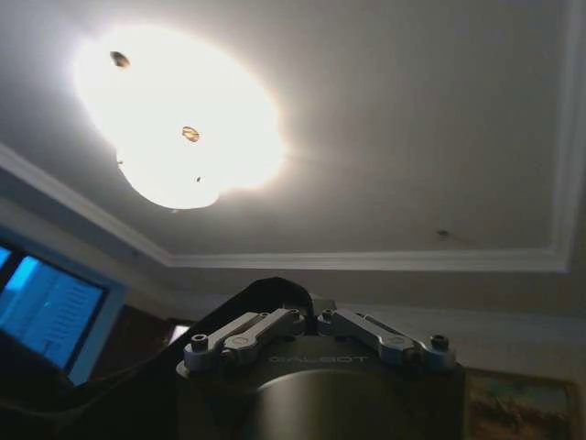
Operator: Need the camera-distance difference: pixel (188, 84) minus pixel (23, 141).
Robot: -3.0 ft
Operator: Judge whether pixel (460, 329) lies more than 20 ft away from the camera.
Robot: no
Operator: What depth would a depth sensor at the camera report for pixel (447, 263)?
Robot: 8.7 ft
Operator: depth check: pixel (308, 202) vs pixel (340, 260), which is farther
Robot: pixel (340, 260)
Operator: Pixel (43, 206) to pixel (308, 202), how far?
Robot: 9.3 ft
